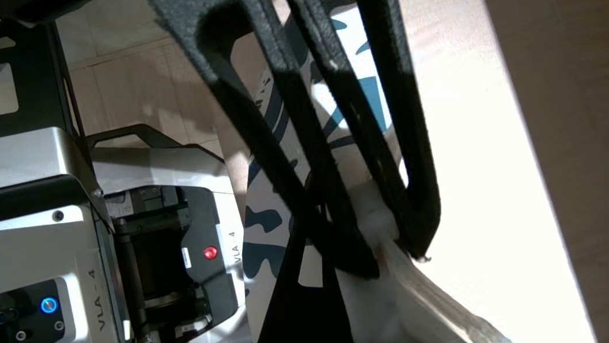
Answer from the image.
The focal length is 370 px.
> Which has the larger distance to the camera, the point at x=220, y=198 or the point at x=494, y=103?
the point at x=220, y=198
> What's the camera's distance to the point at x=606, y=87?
26.8 centimetres
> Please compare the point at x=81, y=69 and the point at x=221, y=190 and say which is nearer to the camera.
the point at x=221, y=190
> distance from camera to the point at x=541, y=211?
25.6 centimetres
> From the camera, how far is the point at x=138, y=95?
103.7 centimetres
